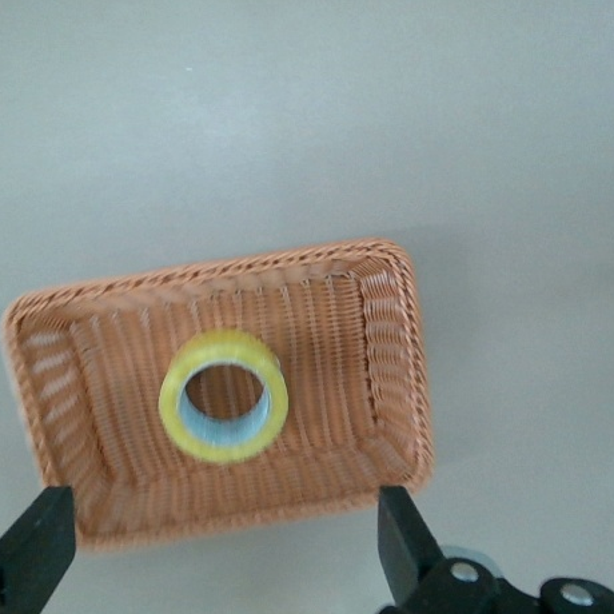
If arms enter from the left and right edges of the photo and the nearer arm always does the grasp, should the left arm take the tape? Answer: yes
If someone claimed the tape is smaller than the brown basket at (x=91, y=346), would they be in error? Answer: no
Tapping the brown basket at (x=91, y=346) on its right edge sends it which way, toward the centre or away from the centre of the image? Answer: away from the centre
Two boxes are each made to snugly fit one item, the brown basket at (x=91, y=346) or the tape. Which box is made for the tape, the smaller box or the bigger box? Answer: the smaller box
